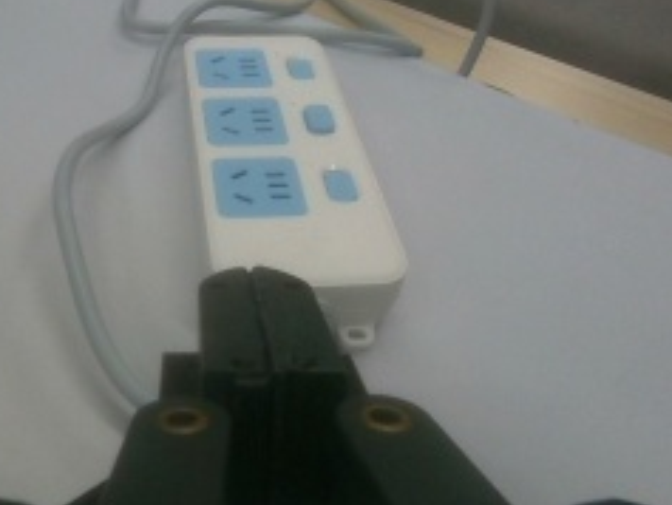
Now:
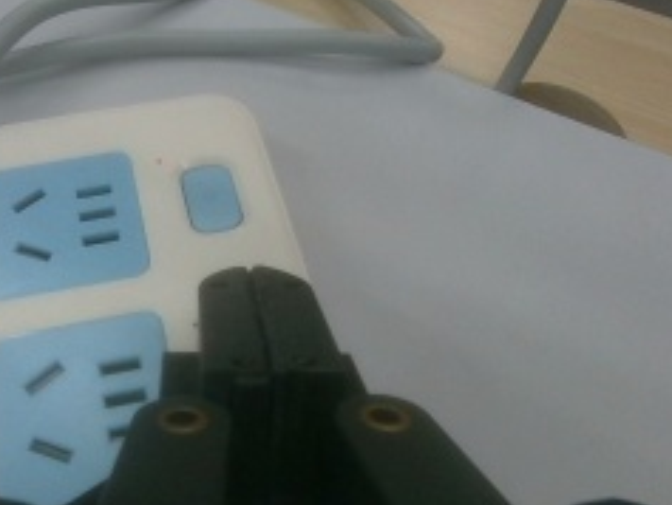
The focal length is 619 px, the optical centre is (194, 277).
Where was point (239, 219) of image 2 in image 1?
[315, 76]
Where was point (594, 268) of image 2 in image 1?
[490, 140]
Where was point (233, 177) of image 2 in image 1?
[313, 63]
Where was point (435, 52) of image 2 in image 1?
[416, 49]
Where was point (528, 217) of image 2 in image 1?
[460, 118]
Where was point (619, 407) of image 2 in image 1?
[492, 188]
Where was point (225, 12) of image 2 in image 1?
[306, 22]
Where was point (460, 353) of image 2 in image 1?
[416, 161]
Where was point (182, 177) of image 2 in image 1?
[289, 60]
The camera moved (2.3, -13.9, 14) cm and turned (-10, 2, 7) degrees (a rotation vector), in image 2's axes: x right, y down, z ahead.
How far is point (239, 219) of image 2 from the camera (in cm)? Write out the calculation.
In image 1: (315, 76)
Lens distortion: small
Corrected for the turn = (315, 76) rotated by (10, -2, -7) degrees = (267, -64)
Disparity in y = -64 - 219 = -283 px
Pixels from centre = -64 - 277 = -341 px
Depth = (focal length * move down - pixels from centre * move ahead) / disparity = (619 * (-13.9) - (-341) * 14) / (-283) = (-8604.1 - (-4774)) / (-283) = -3830.1 / (-283) = 13.5 cm
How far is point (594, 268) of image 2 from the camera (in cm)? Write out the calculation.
In image 1: (490, 140)
Lens distortion: small
Corrected for the turn = (490, 140) rotated by (10, -2, -7) degrees = (455, -12)
Disparity in y = -12 - 268 = -280 px
Pixels from centre = -12 - 277 = -289 px
Depth = (focal length * move down - pixels from centre * move ahead) / disparity = (619 * (-13.9) - (-289) * 14) / (-280) = (-8604.1 - (-4046)) / (-280) = -4558.1 / (-280) = 16.3 cm
